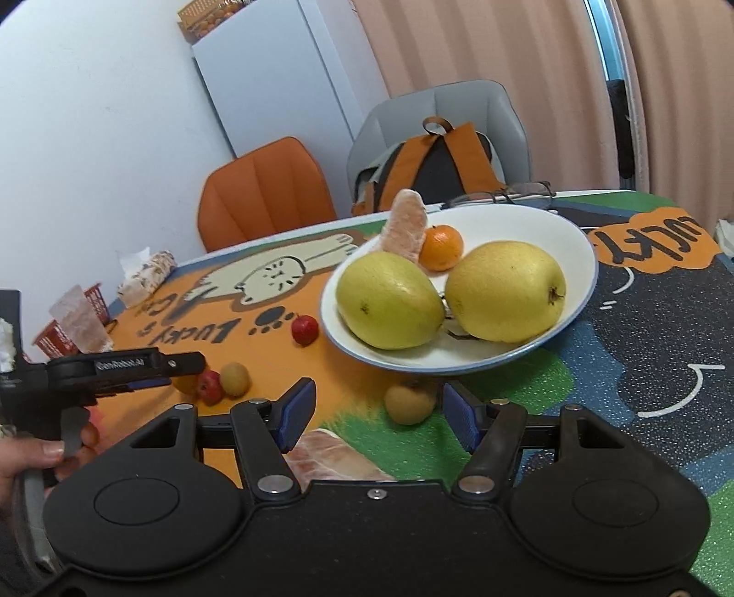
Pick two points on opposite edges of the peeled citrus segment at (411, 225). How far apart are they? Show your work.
Real size: about 3.3 cm
Opposite edges: (388, 218), (426, 231)
Size in the image = sqrt((426 - 388)^2 + (231 - 218)^2) = 40 px
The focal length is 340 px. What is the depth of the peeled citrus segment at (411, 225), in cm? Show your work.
Distance from the camera = focal length * real size / size in the image = 340 * 3.3 / 40 = 28.1 cm
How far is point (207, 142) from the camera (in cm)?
105.6
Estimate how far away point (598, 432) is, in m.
0.071
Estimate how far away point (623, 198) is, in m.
0.313
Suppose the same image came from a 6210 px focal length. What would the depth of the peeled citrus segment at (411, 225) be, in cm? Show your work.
Distance from the camera = focal length * real size / size in the image = 6210 * 3.3 / 40 = 512.3 cm
